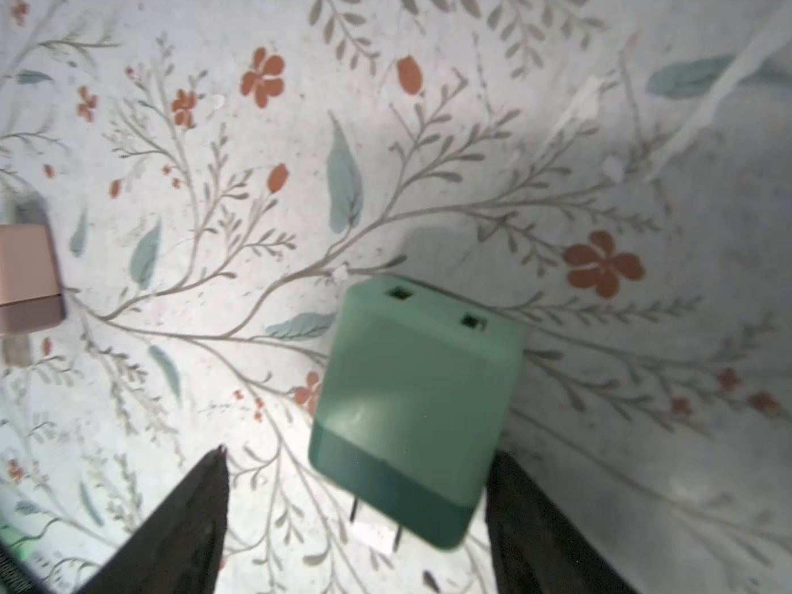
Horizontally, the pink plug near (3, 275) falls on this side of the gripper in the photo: left
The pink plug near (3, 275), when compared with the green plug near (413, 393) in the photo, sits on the left.
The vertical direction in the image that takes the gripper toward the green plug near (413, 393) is up.
